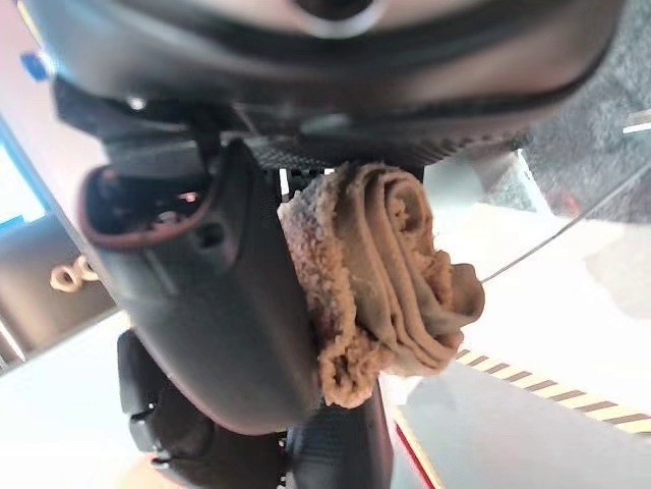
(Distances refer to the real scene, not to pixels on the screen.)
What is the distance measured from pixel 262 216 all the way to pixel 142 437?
141 mm

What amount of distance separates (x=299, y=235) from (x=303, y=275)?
0.011m

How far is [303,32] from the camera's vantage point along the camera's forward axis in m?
0.044

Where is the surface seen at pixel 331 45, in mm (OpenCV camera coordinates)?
(1, -30, 45)

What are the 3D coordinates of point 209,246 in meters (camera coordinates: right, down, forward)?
(-0.022, -0.001, 0.057)

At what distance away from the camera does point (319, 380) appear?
0.086m

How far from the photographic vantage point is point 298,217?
8.5 cm

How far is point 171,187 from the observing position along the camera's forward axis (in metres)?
0.058

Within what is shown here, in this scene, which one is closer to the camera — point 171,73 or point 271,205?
point 171,73

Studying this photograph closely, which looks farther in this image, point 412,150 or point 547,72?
point 412,150

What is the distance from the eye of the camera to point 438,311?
0.083m

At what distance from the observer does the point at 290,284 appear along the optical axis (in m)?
0.074

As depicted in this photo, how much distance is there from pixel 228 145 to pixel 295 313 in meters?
0.042

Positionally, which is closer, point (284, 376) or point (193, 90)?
point (193, 90)

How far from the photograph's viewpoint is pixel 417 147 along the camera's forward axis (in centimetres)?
6.8

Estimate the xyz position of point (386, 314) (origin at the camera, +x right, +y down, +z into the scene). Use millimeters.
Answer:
(16, 16, 79)

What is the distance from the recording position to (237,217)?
0.196ft

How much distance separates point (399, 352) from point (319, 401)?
0.027m

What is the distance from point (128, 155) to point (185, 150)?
0.010 meters

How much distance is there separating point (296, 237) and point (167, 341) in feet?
0.131

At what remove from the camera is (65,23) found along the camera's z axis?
4.1 centimetres
